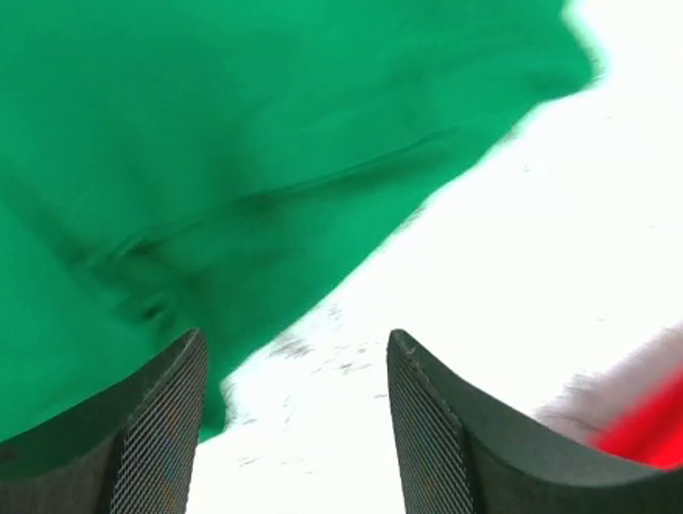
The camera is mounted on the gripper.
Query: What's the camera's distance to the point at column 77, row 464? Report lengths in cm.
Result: It's about 6.7 cm away.
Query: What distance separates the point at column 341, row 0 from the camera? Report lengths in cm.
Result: 22.7 cm.
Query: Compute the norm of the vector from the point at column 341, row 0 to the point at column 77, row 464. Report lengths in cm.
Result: My estimate is 20.1 cm.
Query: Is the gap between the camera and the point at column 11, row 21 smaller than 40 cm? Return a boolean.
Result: True
